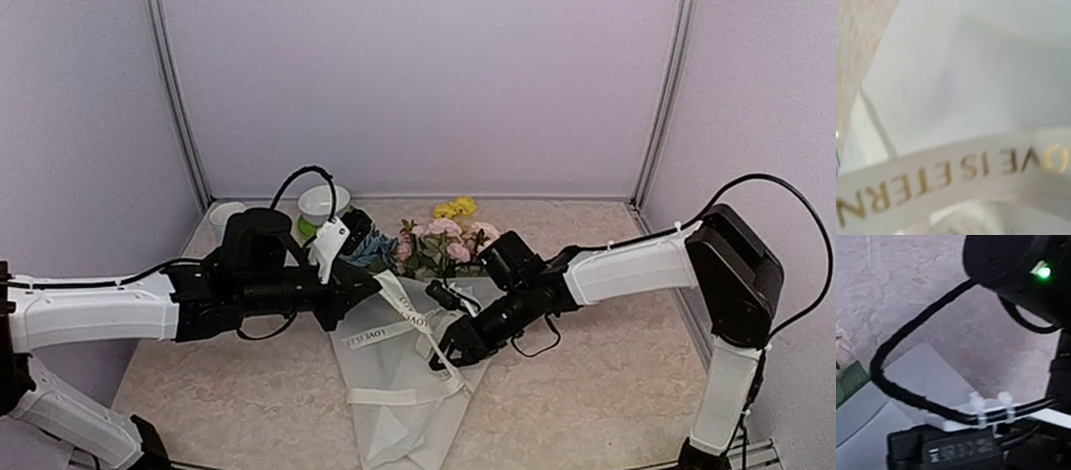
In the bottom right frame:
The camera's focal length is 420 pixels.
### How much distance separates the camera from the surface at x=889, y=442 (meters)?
0.189 meters

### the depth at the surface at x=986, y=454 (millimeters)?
191 millimeters

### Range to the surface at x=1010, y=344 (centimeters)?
48.8 centimeters

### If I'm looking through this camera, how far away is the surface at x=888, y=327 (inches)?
19.3 inches

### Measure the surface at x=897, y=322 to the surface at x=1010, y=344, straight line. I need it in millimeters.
137 millimeters

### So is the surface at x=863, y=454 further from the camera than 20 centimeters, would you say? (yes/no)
Yes

